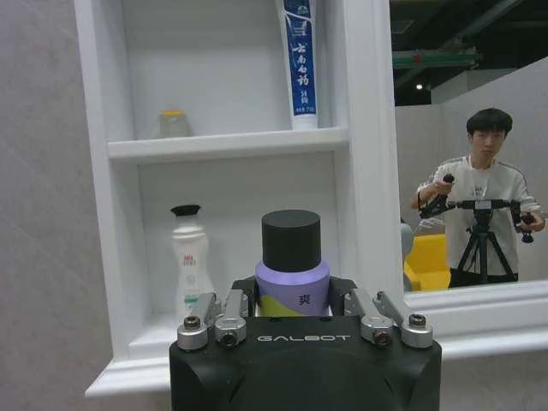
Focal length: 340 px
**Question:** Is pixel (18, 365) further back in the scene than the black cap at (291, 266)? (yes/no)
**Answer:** yes

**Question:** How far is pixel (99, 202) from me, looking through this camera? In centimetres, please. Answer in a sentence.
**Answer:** The distance between the lens and pixel (99, 202) is 35.7cm.

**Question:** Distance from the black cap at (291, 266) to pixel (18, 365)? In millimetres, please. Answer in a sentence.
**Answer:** A string stretched from pixel (18, 365) to the black cap at (291, 266) would measure 499mm.

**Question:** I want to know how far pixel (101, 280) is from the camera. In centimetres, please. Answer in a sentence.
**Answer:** The camera is separated from pixel (101, 280) by 46.5cm.

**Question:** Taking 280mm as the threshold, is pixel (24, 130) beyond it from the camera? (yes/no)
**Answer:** yes

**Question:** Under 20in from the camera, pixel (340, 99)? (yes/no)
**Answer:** yes

